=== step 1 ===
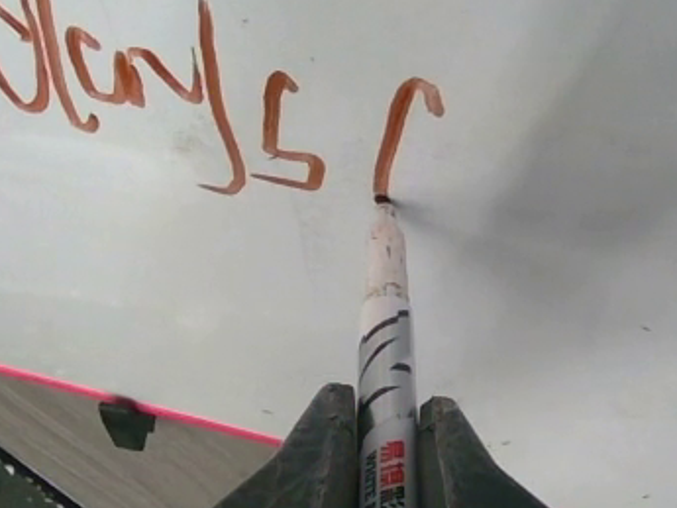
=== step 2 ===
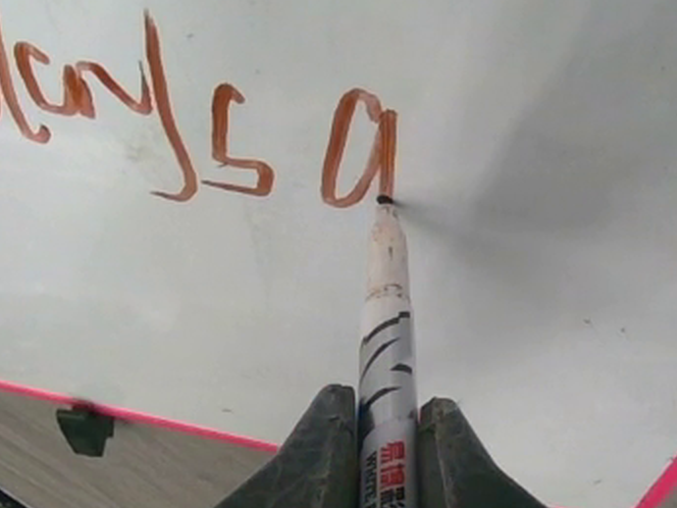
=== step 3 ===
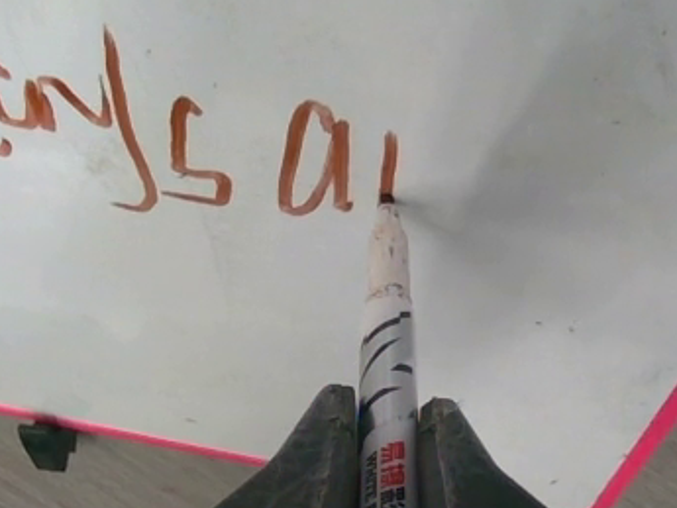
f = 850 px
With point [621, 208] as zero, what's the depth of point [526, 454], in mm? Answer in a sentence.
The depth of point [526, 454] exceeds that of point [621, 208] by 115 mm.

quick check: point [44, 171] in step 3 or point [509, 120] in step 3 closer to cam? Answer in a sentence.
Point [44, 171] in step 3 and point [509, 120] in step 3 differ in depth, and the closer of them is point [509, 120] in step 3.

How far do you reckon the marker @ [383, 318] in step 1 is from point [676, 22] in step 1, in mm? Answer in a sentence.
Measured point to point, the marker @ [383, 318] in step 1 and point [676, 22] in step 1 are 68 mm apart.

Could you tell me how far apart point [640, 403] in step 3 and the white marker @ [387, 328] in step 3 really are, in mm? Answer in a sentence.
The real-world distance between point [640, 403] in step 3 and the white marker @ [387, 328] in step 3 is approximately 113 mm.

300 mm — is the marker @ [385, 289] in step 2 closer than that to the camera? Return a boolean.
true

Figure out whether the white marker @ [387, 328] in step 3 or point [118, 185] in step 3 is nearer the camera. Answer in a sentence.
Looking at point [118, 185] in step 3 and the white marker @ [387, 328] in step 3, what sits nearer the lens is the white marker @ [387, 328] in step 3.

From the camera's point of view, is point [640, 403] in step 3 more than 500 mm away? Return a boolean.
false

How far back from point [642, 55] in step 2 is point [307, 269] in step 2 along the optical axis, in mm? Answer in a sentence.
How much farther point [307, 269] in step 2 is than point [642, 55] in step 2 from the camera: 89 mm.

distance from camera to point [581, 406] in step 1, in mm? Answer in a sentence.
The camera sees point [581, 406] in step 1 at a depth of 233 mm.

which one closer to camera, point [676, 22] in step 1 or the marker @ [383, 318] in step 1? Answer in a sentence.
In the depth comparison of point [676, 22] in step 1 and the marker @ [383, 318] in step 1, the closer one is point [676, 22] in step 1.

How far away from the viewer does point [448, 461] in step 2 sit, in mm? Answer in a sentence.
From the lens, point [448, 461] in step 2 is about 106 mm away.

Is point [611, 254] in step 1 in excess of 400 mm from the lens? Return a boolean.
false

